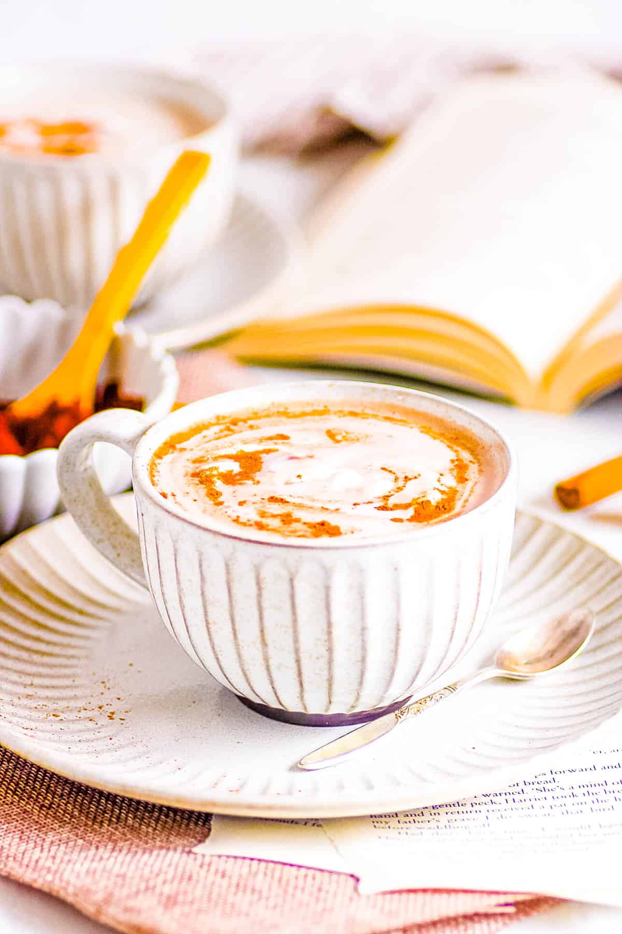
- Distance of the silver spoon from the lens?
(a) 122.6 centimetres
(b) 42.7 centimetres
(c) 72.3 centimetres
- (b) 42.7 centimetres
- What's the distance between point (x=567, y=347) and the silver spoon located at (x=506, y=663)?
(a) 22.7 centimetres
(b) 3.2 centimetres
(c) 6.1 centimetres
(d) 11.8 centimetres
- (a) 22.7 centimetres
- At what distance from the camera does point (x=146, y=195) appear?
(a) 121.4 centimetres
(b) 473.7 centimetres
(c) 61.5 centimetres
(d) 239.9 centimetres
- (c) 61.5 centimetres
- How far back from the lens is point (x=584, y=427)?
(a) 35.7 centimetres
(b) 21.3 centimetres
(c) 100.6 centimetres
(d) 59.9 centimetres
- (d) 59.9 centimetres
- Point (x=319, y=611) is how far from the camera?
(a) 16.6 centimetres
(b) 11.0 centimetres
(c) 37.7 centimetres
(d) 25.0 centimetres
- (c) 37.7 centimetres
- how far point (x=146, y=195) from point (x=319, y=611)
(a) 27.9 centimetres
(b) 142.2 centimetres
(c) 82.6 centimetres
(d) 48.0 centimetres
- (a) 27.9 centimetres
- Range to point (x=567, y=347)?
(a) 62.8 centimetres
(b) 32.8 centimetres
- (a) 62.8 centimetres
